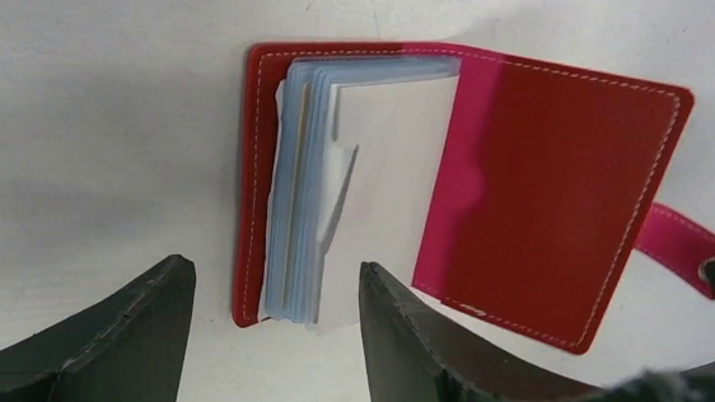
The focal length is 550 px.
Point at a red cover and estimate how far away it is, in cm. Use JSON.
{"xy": [562, 131], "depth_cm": 18.7}
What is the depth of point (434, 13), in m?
0.193
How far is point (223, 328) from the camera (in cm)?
21.1
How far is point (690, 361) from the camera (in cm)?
50.7
